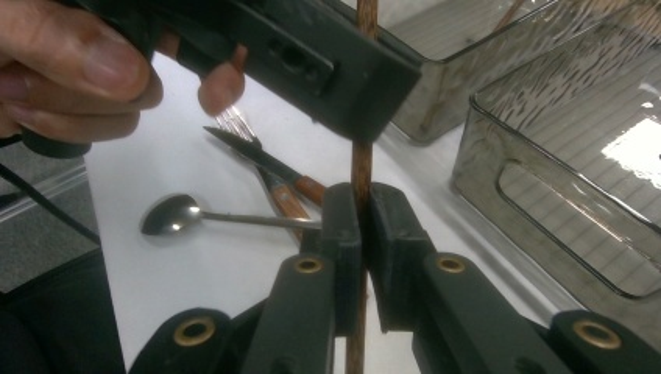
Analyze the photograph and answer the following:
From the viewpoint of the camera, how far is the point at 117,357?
0.250 meters

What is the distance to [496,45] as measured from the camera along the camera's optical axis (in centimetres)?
22.1

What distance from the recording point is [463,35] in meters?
0.340

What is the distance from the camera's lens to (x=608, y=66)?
0.889 feet

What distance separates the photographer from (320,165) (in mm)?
265

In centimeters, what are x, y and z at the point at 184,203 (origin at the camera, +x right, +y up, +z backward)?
(-10.6, -1.2, -24.6)

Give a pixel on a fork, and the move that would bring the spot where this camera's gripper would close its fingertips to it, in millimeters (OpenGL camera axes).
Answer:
(231, 120), offset (-97, 66, -191)

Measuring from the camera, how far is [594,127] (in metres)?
0.256

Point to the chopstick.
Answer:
(362, 159)

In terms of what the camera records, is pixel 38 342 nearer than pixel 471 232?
No

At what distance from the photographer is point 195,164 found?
11.00 inches

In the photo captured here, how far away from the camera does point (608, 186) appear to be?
22.6cm

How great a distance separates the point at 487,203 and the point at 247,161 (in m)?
0.180

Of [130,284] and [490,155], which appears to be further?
[130,284]

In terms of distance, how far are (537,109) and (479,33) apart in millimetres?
134

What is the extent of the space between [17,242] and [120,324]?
1.199m

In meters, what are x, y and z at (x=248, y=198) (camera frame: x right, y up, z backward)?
(-0.061, -0.009, -0.254)

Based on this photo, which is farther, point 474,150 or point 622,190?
point 622,190

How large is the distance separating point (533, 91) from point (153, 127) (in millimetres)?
310
